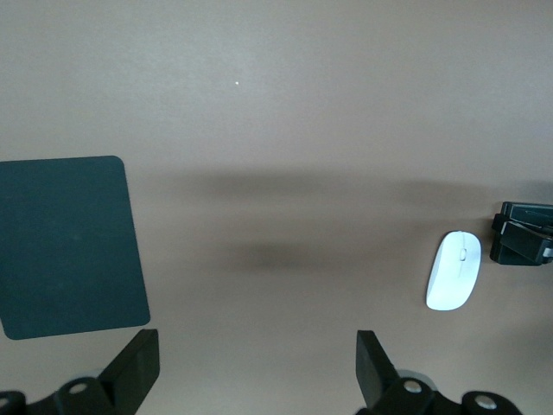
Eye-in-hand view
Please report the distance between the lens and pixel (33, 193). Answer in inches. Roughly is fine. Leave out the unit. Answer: 14
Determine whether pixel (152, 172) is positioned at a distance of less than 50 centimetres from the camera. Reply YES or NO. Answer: YES
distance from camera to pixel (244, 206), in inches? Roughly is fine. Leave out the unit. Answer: 15
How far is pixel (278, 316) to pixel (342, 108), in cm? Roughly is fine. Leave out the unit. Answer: 27
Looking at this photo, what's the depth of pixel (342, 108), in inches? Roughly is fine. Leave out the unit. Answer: 15
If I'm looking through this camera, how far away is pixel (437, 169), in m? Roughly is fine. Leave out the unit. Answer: 0.41
